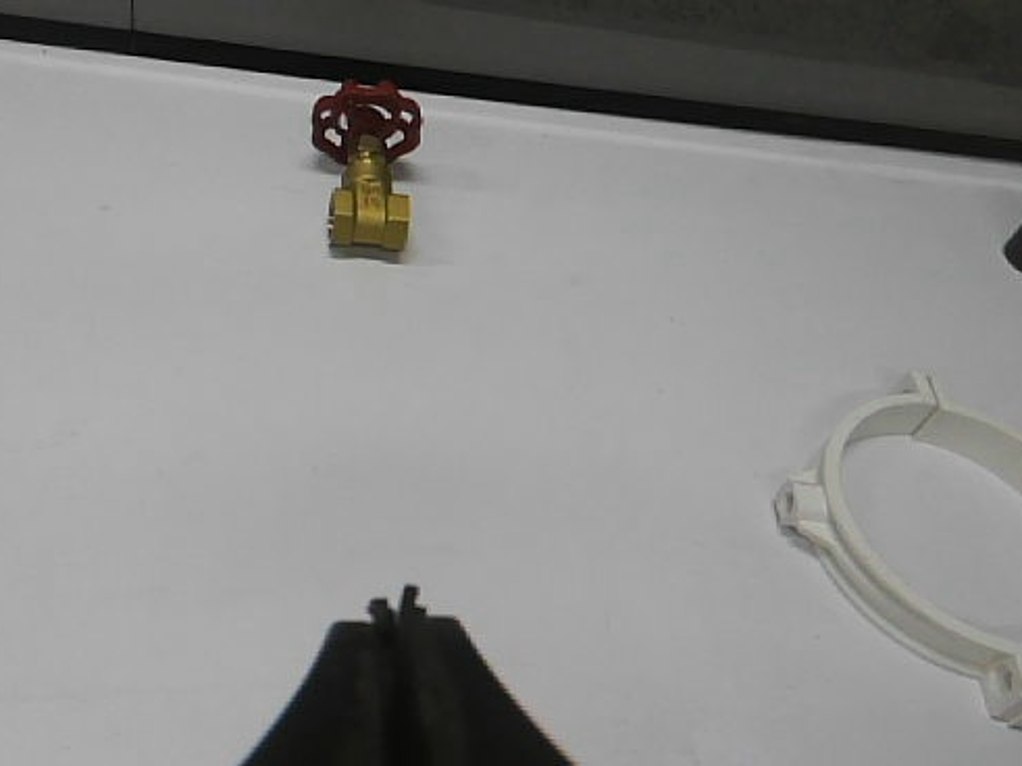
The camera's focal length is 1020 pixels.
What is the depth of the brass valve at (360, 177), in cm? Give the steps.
Physical size ≈ 7.4 cm
Edge pixels: (354, 244), (370, 85)
Size in pixels = √((370 − 354)² + (244 − 85)²) = 160 px
Depth = focal length × physical size / size in pixels = 1020 × 7.4 / 160 = 47.2 cm
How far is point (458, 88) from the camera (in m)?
0.56
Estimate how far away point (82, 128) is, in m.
0.48
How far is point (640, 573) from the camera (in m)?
0.38
